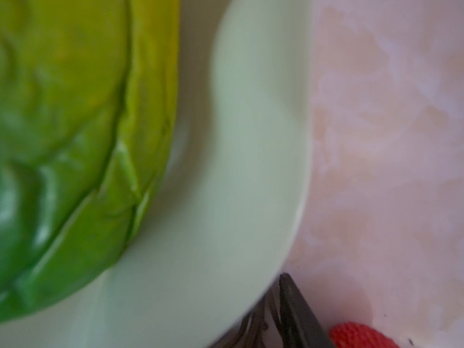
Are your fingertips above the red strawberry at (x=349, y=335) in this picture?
Yes.
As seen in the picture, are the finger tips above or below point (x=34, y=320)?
Above.
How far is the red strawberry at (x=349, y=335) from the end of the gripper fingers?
Roughly 52 mm.
